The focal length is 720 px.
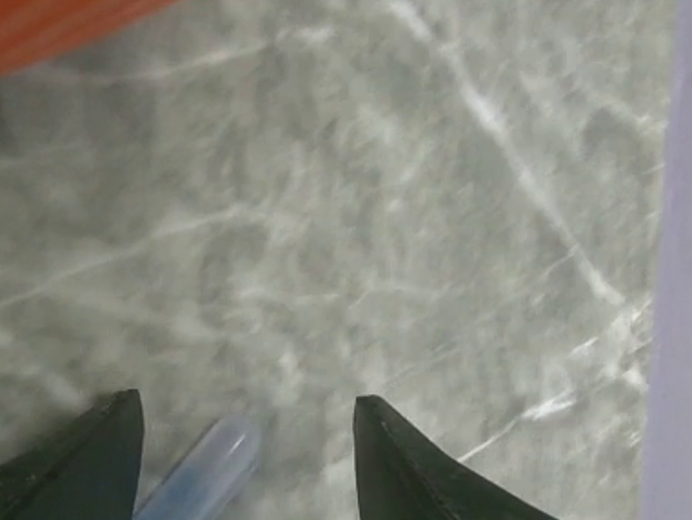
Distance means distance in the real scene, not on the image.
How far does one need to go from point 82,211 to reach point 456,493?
0.090 meters

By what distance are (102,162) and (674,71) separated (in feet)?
0.807

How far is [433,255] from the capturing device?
0.211 m

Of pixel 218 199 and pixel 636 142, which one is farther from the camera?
pixel 636 142

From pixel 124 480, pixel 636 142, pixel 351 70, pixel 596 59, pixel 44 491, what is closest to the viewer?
pixel 44 491

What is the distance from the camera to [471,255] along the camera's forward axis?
223mm

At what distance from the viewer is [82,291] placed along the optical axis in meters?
0.139

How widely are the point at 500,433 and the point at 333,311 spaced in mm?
89

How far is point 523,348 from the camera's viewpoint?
24.6 cm

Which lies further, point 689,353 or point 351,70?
point 689,353

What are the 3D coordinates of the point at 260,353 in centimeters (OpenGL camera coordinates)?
(-2.1, -2.3, -17.0)

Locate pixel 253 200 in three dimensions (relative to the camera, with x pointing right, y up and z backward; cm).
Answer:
(-2.2, 1.4, -16.7)

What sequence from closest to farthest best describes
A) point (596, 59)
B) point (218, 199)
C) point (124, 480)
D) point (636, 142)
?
point (124, 480) < point (218, 199) < point (596, 59) < point (636, 142)

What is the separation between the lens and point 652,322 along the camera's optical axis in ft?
1.012

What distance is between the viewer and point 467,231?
22.1cm

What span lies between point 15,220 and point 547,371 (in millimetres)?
190

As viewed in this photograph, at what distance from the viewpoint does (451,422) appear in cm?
22.3

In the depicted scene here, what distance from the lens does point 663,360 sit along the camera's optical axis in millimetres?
311

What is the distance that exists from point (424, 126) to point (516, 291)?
0.068 meters

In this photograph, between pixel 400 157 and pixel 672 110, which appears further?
pixel 672 110

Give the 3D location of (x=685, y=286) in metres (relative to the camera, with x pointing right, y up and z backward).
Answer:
(0.138, -0.011, -0.306)

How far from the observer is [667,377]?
0.310 metres

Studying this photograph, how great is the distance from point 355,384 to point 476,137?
3.29 inches
